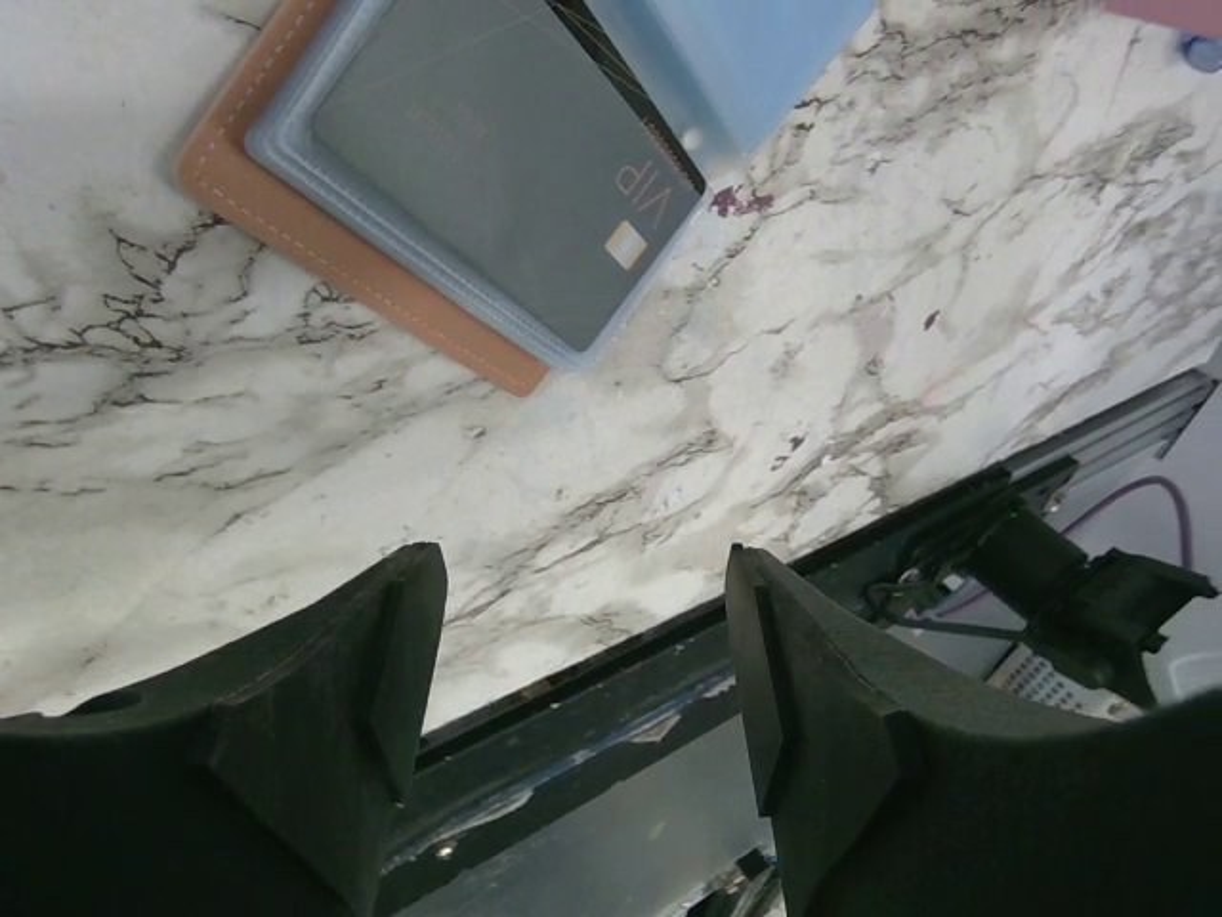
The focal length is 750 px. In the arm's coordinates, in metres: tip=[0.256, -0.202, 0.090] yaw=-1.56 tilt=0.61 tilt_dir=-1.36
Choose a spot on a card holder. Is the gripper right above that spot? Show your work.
Card holder: pixel (214, 170)
Spot straight below the gripper: (427, 374)
Error right in the picture: about -0.032 m
Error up in the picture: about 0.063 m
Picture right, in the arm's axes = (cos(yaw), sin(yaw)) = (cos(-1.56), sin(-1.56)) = (0.011, -1.000)
Picture up, in the arm's axes = (-sin(yaw), cos(yaw)) = (1.000, 0.011)
Move = error right * picture right + error up * picture up = -0.032 * (0.011, -1.000) + 0.063 * (1.000, 0.011) = (0.063, 0.033) m
Target = tip + move = (0.256, -0.202) + (0.063, 0.033) = (0.319, -0.169) m
Distance to move = sqrt(0.063^2 + 0.033^2) = 0.071 m
Lined up (within 0.02 m)? 0.071 >= 0.02, so no
